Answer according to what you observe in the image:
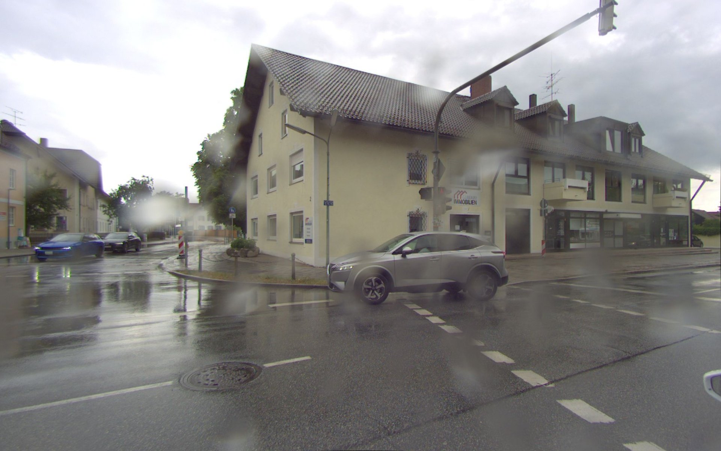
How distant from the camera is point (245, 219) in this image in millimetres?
26649

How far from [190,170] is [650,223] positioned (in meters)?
42.6

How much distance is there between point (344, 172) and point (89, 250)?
16.4m

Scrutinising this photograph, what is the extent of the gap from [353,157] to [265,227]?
8291 millimetres

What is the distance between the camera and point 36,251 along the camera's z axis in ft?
61.0

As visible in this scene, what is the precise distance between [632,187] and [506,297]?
27.1 meters

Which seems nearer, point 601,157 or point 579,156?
point 579,156

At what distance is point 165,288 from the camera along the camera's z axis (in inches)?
822

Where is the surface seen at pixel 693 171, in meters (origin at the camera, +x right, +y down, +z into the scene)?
(28.14, -4.67, 31.48)

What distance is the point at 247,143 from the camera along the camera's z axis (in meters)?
25.8

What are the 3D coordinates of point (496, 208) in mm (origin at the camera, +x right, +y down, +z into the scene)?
(7542, -1052, 20950)

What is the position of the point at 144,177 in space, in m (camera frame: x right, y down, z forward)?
(-34.98, -7.85, 59.08)

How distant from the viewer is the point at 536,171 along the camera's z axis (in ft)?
74.6

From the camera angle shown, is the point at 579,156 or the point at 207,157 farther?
the point at 207,157

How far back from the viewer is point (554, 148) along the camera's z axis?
22051 mm

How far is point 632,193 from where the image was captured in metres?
28.6

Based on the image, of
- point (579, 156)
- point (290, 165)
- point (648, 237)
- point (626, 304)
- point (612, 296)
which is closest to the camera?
point (626, 304)

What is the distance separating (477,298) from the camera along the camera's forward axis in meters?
8.66

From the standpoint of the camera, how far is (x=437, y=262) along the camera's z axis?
8.43 m

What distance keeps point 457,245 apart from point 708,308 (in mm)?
5025

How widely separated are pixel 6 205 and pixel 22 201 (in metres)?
5.68

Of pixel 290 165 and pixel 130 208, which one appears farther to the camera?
pixel 130 208

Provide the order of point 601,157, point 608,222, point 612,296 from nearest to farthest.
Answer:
point 612,296
point 601,157
point 608,222
